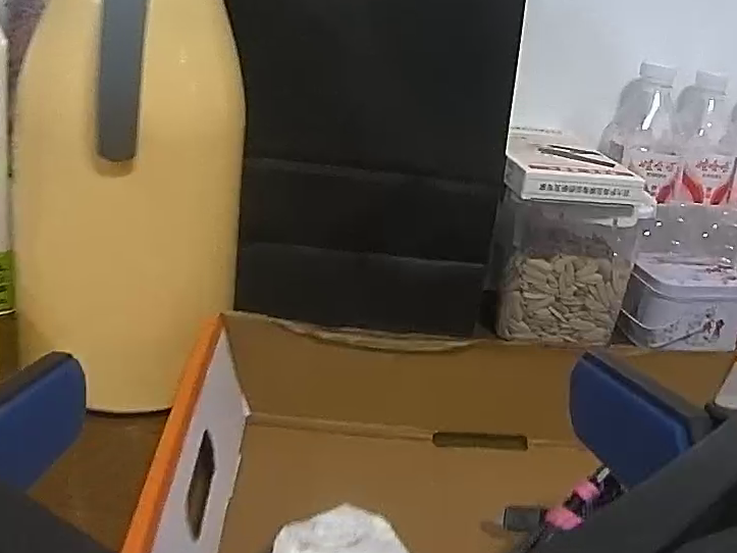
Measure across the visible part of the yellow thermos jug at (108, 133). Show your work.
Actual size ≈ 13.0 cm
Opposite edges: (16, 129), (243, 141)
Apparent size = √((243 - 16)² + (141 - 129)²) = 227 px
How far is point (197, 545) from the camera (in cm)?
29.2
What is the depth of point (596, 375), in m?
0.127
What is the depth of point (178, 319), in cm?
42.1
